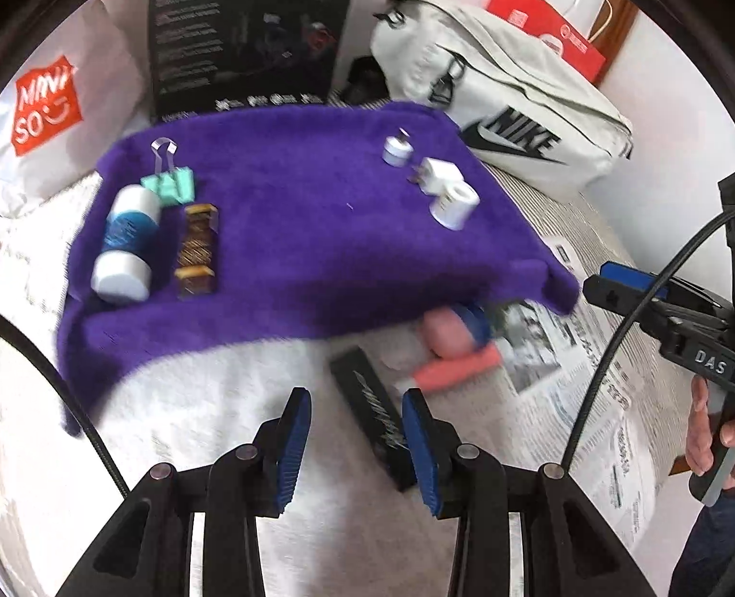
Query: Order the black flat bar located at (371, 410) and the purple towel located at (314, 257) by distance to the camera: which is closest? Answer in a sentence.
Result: The black flat bar is closer to the camera.
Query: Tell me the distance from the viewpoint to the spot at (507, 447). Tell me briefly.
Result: 15 cm or so.
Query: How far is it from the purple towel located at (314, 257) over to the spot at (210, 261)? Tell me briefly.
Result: Straight line: 7 cm.
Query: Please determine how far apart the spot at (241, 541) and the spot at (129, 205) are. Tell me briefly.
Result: About 19 cm, straight-line.
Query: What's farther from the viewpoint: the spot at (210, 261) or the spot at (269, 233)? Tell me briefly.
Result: Probably the spot at (269, 233).
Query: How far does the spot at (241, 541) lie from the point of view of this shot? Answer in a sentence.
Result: The camera is 4 cm from the spot at (241, 541).
